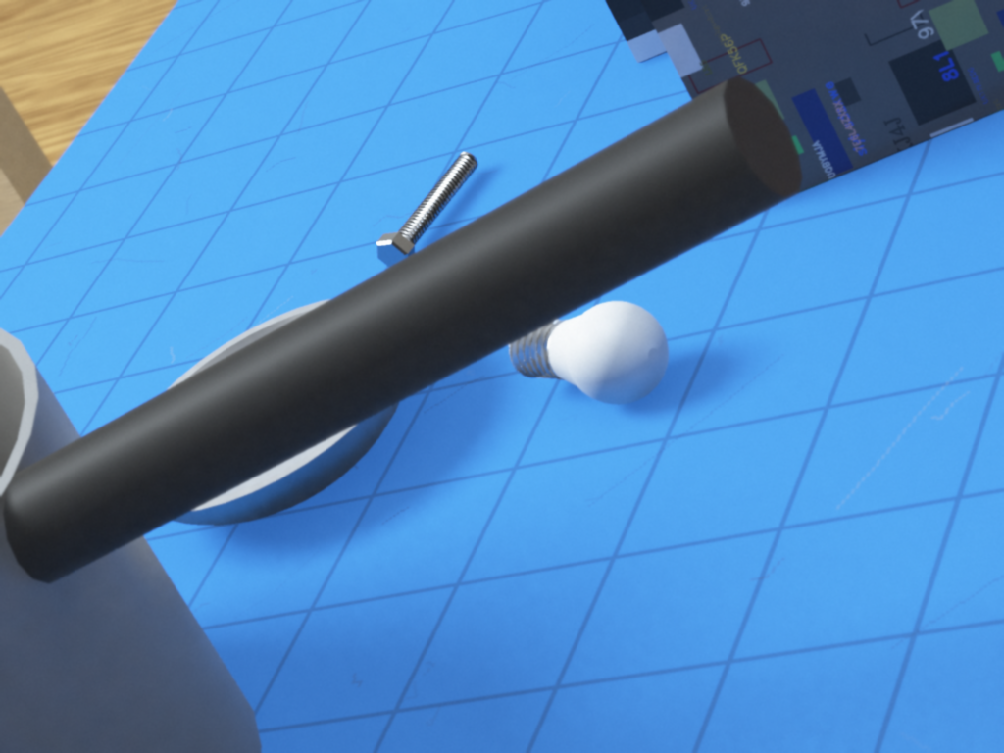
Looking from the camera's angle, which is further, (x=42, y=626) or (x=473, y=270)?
(x=42, y=626)

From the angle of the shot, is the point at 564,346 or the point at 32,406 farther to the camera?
the point at 564,346

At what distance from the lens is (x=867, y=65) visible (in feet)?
2.308

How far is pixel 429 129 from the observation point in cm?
85.7

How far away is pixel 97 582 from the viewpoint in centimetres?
58.8

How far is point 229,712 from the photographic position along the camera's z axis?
0.627 metres

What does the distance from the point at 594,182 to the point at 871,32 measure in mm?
220

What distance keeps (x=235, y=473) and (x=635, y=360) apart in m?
0.147

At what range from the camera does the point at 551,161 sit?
2.632ft

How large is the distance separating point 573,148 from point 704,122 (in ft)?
1.043

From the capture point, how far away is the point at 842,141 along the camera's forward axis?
71.4 cm

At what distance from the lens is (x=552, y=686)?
0.605 meters

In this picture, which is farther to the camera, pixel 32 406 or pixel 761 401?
pixel 761 401

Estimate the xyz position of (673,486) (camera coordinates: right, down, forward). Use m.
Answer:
(0.036, 0.023, 0.644)

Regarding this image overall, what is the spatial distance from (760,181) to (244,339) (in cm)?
29.4

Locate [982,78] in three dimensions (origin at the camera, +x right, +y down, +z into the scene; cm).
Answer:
(11.2, -6.9, 70.4)

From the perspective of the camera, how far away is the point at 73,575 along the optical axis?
58.0cm

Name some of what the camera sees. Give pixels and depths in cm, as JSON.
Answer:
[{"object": "bolt", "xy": [426, 212], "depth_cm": 79.8}]
